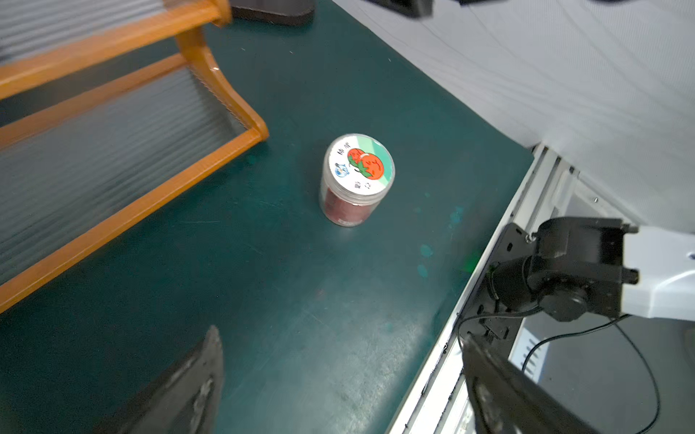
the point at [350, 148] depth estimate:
28.4 cm
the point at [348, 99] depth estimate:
43.0 cm
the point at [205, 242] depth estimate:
29.8 cm
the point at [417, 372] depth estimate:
29.0 cm
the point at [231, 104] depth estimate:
34.5 cm
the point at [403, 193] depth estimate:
37.9 cm
